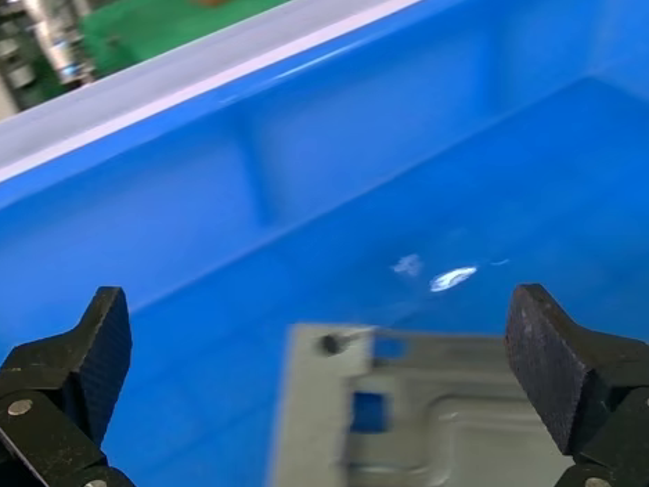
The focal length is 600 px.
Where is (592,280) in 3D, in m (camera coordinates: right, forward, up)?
(0.105, 0.246, -0.015)

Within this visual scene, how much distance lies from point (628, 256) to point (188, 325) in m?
0.182

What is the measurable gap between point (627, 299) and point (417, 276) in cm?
7.9

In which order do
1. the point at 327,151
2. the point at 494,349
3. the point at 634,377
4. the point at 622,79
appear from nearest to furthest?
the point at 634,377
the point at 494,349
the point at 327,151
the point at 622,79

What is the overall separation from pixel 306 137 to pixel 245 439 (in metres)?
0.126

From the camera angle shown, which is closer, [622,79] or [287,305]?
[287,305]

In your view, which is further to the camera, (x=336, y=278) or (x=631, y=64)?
(x=631, y=64)

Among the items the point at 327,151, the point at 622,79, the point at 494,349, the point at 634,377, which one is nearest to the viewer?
the point at 634,377

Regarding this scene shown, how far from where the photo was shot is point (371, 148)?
0.282 metres

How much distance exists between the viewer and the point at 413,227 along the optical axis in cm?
27.6

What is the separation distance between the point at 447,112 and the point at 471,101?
0.046 ft

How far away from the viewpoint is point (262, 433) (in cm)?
21.5

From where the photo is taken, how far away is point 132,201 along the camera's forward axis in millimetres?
232

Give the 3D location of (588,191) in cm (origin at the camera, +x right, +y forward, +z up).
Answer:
(11.6, 27.8, 2.3)

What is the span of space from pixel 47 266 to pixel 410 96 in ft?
0.564

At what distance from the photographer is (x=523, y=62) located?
30.3cm

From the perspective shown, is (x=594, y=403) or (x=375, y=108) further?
(x=375, y=108)

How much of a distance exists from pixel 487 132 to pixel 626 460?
237 mm

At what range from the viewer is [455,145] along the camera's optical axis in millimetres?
308

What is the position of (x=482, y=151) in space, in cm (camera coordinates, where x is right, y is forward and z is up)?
(7.6, 30.3, 4.5)

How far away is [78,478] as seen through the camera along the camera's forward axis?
85mm

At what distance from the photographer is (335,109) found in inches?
10.24

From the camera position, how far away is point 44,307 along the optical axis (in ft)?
0.777
